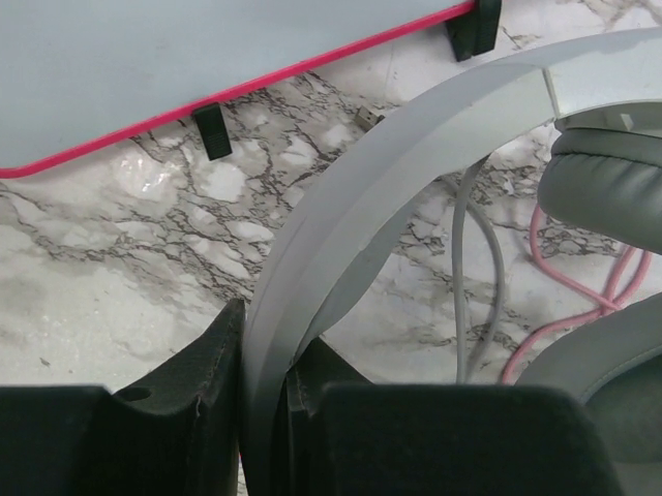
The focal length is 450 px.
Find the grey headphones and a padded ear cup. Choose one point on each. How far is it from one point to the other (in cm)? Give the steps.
Grey headphones: at (623, 87), depth ≈ 7.8 cm
Padded ear cup: at (629, 185), depth ≈ 9.9 cm
Gap across the image ≈ 2.2 cm
Depth gap = 9.9 - 7.8 = 2.1 cm
Total distance = sqrt(gap across the image^2 + depth gap^2) = sqrt(2.2^2 + 2.1^2) = 3.0 cm
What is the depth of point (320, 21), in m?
0.205
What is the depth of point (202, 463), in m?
0.065
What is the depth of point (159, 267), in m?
0.249
